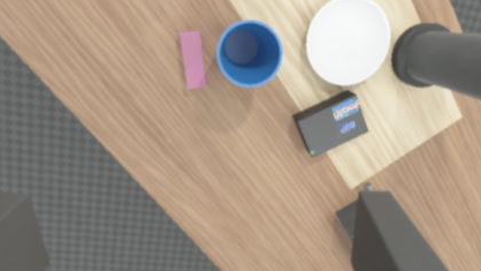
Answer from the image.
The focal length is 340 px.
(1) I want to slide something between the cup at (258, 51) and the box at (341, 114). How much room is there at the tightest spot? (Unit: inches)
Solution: About 4 inches.
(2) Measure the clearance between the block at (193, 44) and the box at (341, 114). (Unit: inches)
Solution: About 5 inches.
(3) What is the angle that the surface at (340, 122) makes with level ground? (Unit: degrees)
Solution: About 0 deg.
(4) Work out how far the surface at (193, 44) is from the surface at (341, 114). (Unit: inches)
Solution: About 9 inches.
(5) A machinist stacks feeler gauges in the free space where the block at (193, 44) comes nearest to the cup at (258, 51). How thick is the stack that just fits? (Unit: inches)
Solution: About 1 inch.
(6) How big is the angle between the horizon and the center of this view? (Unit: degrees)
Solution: About 70 deg.
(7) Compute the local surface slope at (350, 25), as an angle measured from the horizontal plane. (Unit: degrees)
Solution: About 1 deg.
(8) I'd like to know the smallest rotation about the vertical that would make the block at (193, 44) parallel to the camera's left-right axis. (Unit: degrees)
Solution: About 84 deg.
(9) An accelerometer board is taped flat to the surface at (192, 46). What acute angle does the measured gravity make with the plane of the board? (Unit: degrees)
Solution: About 90 deg.
